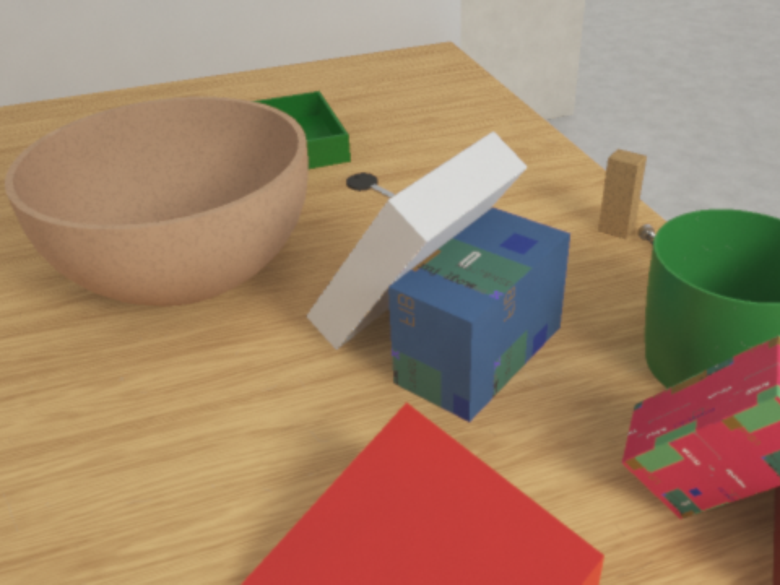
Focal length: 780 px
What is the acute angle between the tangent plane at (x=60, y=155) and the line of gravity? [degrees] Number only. 4
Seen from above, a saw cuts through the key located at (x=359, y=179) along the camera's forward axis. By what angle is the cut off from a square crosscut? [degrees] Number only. 48
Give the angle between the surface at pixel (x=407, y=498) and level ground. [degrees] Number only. 24
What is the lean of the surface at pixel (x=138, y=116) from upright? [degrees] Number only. 2
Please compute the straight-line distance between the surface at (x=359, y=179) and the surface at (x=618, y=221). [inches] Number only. 8.4
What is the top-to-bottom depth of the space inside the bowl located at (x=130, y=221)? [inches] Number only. 3.1
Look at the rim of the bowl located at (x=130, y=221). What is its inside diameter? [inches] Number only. 7.1
